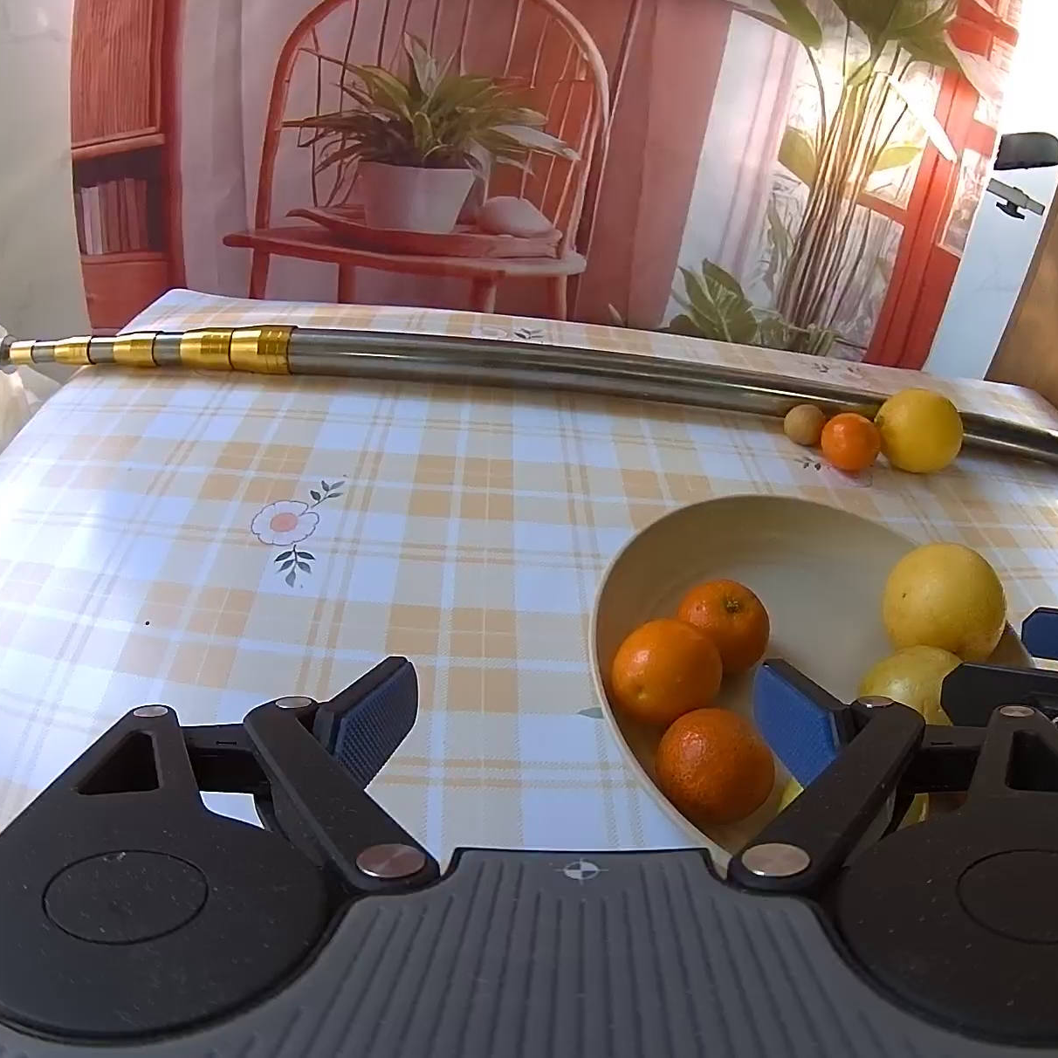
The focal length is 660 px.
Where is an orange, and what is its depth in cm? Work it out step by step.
Location: (664, 673)
Endpoints: (618, 650), (714, 698)
Size in pixels = sqrt((714 - 618)^2 + (698 - 650)^2) = 107 px
Actual size: about 3.5 cm
Distance = focal length * actual size / size in pixels = 660 * 3.5 / 107 = 21.6 cm
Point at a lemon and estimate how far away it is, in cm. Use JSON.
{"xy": [922, 425], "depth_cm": 36.9}
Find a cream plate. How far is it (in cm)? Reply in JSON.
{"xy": [814, 563], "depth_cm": 29.3}
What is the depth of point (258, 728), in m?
0.086
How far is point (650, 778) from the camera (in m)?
0.174
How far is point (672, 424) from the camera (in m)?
0.393
